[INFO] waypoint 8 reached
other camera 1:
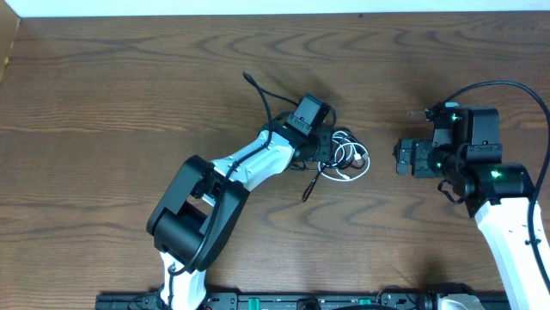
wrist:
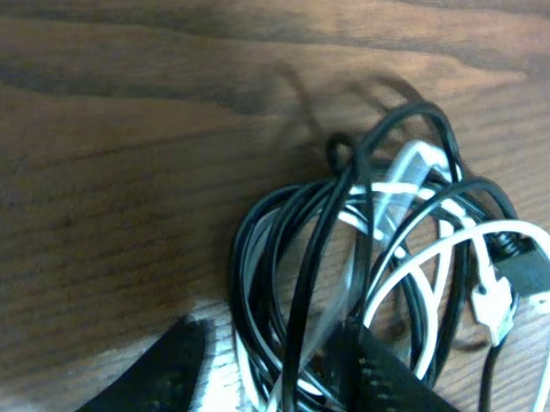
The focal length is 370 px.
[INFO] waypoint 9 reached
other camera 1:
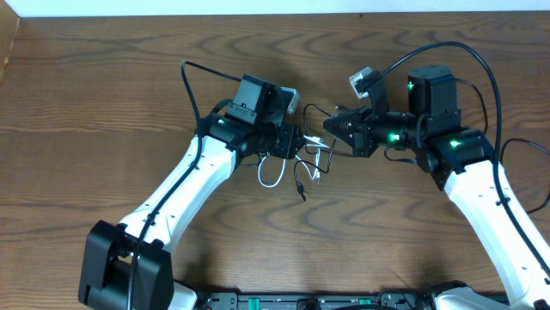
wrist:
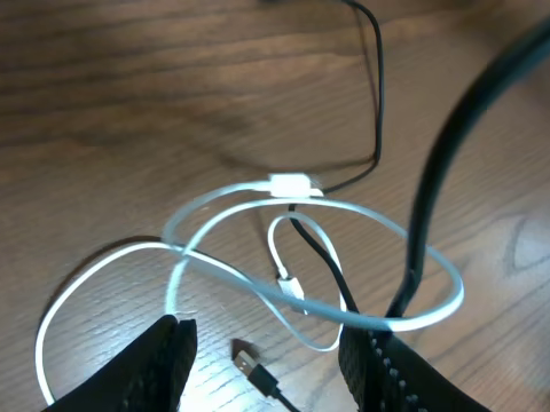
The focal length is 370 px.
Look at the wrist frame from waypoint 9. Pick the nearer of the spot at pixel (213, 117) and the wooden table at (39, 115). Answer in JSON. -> {"answer": "wooden table at (39, 115)"}
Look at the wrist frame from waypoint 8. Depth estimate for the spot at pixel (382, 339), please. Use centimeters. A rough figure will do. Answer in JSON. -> {"answer_cm": 12}
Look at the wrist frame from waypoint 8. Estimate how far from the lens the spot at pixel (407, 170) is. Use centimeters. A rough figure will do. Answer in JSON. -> {"answer_cm": 12}
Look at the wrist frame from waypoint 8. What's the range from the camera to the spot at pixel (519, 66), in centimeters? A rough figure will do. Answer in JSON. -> {"answer_cm": 14}
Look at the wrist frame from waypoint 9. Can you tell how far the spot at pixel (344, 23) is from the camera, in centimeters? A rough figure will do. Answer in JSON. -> {"answer_cm": 27}
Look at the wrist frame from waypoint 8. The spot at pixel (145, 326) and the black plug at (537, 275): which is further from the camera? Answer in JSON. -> {"answer": "black plug at (537, 275)"}
